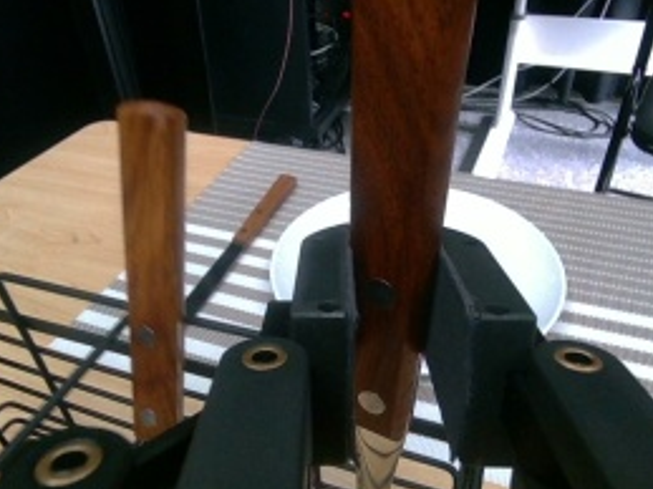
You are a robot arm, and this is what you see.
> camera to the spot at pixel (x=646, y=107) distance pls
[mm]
Roughly 1005 mm
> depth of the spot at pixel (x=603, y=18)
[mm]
Roughly 1548 mm
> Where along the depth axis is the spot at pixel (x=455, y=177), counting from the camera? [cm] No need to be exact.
Roughly 51 cm
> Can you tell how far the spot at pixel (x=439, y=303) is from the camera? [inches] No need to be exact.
Roughly 4 in
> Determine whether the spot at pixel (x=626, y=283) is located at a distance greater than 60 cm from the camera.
No
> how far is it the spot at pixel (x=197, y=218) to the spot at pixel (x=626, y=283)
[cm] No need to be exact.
Roughly 33 cm
